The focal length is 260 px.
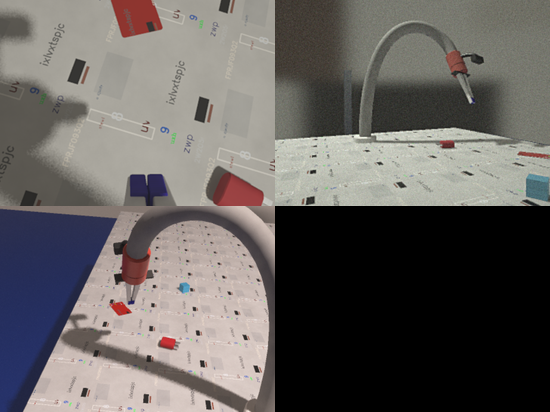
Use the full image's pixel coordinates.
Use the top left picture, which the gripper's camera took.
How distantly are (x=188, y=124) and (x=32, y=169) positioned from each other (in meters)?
0.178

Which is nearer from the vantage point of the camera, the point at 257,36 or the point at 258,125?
the point at 258,125

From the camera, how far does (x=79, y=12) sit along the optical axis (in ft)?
1.072

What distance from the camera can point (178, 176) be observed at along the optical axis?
0.960 feet

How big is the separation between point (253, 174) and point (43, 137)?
239mm

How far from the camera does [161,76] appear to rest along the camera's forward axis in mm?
319

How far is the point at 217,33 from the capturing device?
1.125ft

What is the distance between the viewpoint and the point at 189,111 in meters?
0.312

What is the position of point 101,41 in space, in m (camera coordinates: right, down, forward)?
(-0.044, -0.075, 0.321)

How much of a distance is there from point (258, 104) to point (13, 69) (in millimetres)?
293

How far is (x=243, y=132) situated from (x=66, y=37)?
0.786 feet

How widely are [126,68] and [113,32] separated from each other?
50mm

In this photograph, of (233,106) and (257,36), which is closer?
(233,106)

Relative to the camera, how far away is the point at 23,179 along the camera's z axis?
10.73 inches

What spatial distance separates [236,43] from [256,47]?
27mm

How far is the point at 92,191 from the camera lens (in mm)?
278

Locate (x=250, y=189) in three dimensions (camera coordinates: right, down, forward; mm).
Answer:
(117, 90, 276)

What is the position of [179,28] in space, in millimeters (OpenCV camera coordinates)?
(54, -95, 338)

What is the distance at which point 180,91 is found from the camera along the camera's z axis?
31.7 cm

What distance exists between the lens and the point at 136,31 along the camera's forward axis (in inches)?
12.94
